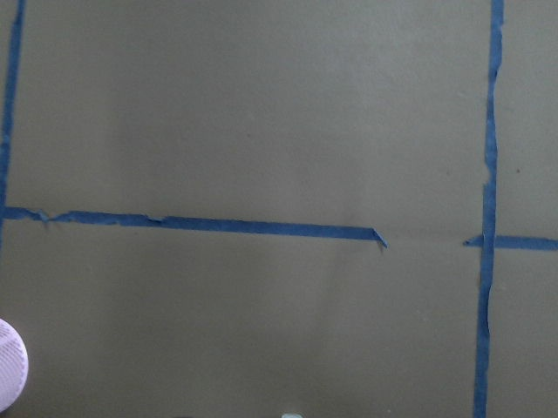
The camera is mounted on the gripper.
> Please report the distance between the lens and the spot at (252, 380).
Roughly 32 centimetres from the viewpoint.
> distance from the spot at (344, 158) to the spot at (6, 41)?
Just about 30 centimetres.
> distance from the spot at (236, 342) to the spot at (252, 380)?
Looks like 3 centimetres.
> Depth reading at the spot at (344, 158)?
Estimated at 33 centimetres.
